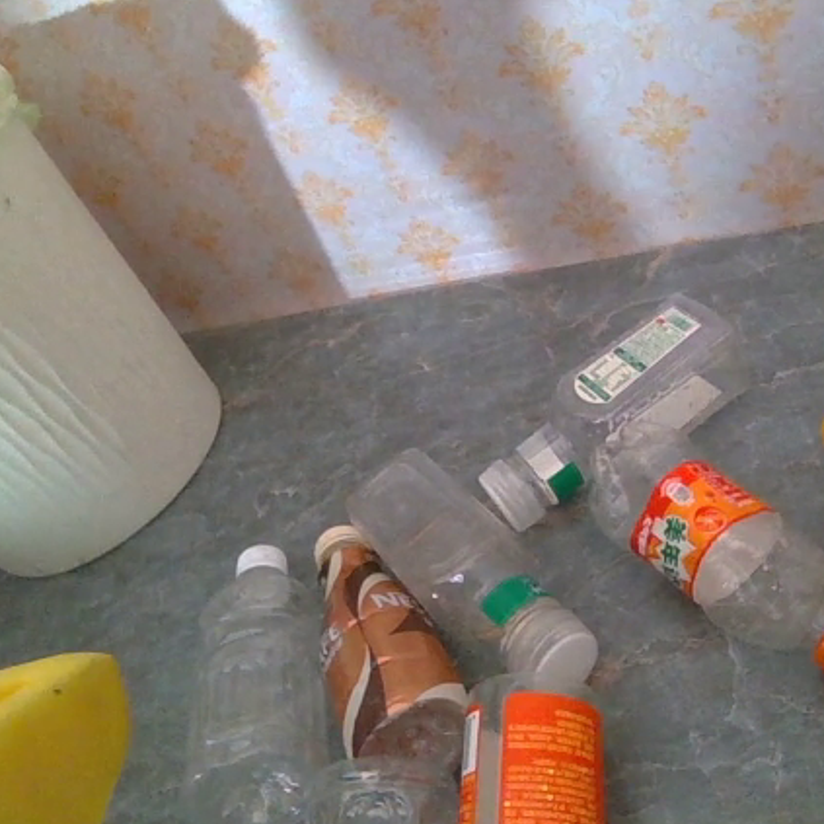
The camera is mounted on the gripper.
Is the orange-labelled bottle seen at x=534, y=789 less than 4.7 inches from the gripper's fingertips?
no
